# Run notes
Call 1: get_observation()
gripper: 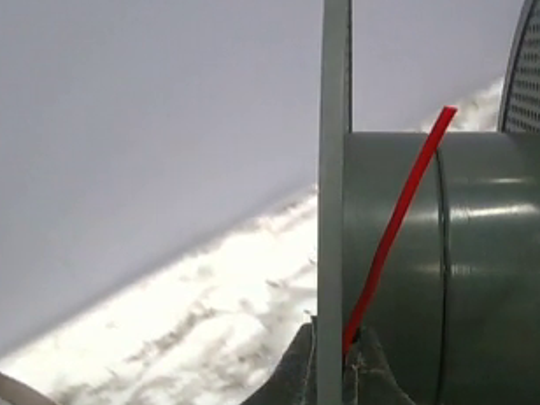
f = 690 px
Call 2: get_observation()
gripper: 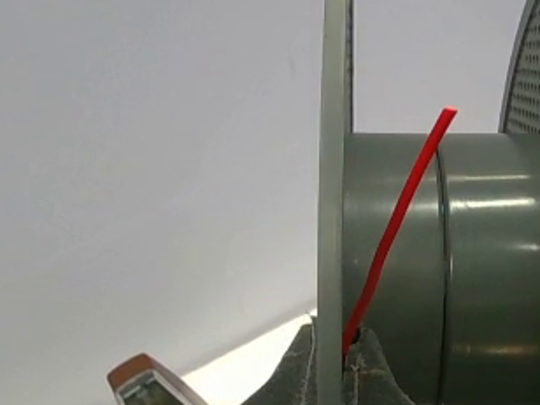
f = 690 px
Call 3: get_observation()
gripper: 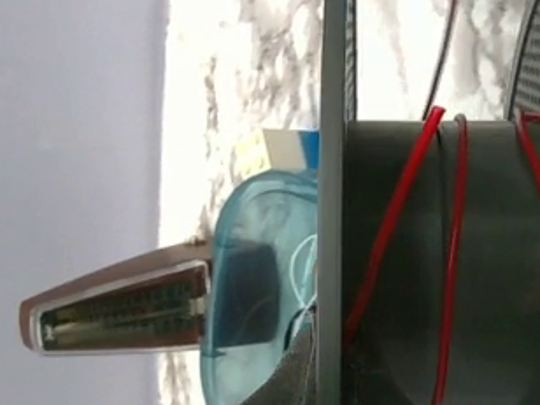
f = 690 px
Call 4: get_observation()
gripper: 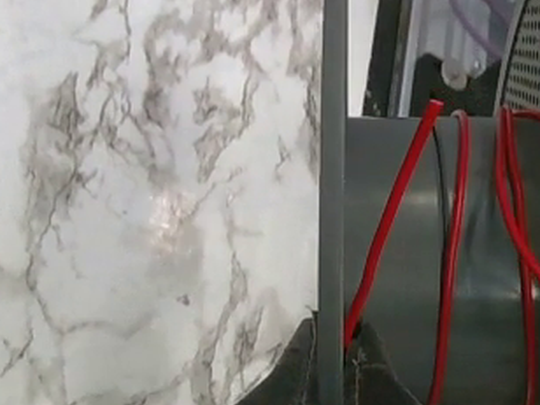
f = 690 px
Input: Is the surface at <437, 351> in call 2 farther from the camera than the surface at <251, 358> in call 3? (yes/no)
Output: no
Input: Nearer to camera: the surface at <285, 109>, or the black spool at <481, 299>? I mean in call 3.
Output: the black spool at <481, 299>
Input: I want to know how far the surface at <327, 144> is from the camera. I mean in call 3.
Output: 4.0 in
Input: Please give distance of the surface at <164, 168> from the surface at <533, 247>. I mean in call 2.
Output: 21.3 in
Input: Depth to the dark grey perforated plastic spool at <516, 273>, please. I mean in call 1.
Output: 5.8 in
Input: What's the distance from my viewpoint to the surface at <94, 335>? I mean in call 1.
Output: 29.1 in
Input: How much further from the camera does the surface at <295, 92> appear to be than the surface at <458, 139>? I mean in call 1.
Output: 21.7 in
